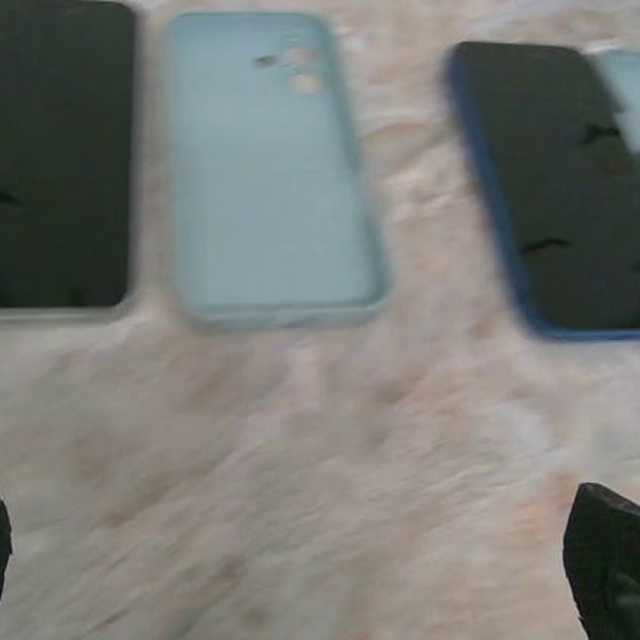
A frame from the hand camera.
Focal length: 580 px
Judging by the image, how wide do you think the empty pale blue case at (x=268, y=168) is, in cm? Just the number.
7.4

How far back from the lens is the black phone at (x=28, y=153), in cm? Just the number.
20.1

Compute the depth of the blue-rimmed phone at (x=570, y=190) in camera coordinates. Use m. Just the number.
0.229

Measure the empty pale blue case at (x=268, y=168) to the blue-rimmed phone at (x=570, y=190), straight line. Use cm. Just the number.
12.0

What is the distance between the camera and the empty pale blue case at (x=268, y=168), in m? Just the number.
0.218

